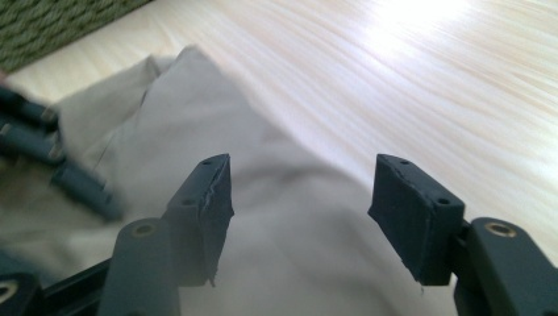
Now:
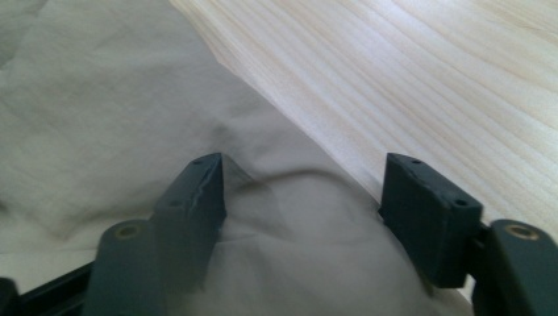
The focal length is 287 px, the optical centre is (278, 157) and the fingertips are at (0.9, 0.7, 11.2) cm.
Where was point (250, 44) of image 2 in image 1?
[274, 91]
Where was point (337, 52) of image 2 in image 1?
[335, 93]
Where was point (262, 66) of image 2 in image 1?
[283, 105]
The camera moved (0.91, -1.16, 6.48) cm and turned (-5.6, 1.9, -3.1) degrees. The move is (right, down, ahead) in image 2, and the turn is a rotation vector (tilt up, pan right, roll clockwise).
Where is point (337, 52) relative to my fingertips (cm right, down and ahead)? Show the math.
Same point in image 1: (335, 93)
Lens distortion: small, but the point shifts too little to triangulate reliably
Depth ~ 14.4 cm
Right of the camera = (x - centre x) * depth / focal length = (337 - 278) * 14.4 / 287 = 3.0 cm
Down from the camera = (y - centre y) * depth / focal length = (52 - 157) * 14.4 / 287 = -5.3 cm
Offset = (right, down, depth) - fingertips = (3.0, -5.3, 14.4) - (0.9, 0.7, 11.2) = (2.1, -6.0, 3.2) cm
Would the fingertips close on that exact spot? no
